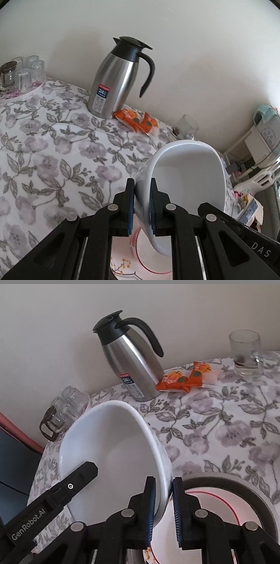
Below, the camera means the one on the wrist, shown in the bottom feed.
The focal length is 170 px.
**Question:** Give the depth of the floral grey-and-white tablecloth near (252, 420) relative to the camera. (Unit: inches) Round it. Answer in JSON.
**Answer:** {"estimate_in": 11}

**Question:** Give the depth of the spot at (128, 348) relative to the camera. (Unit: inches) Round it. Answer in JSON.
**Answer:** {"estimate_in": 16}

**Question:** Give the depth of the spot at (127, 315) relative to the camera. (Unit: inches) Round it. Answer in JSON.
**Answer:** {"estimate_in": 18}

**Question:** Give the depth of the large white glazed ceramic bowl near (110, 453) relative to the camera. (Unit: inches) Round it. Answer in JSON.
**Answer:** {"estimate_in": 7}

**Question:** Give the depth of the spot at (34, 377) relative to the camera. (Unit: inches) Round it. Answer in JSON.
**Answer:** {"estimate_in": 30}

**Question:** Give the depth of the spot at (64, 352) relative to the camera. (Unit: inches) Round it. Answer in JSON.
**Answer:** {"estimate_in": 24}

